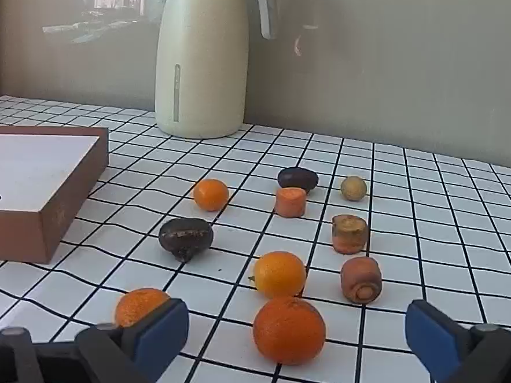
Q1. What distance is the cream thermos jug located at <202, 52> from the camera at? Answer in a sentence.
A1. I'd say 21.1 inches.

Q2. how wide the small orange fruit located at <289, 329> is? Answer in a sentence.
A2. I'd say 1.6 inches.

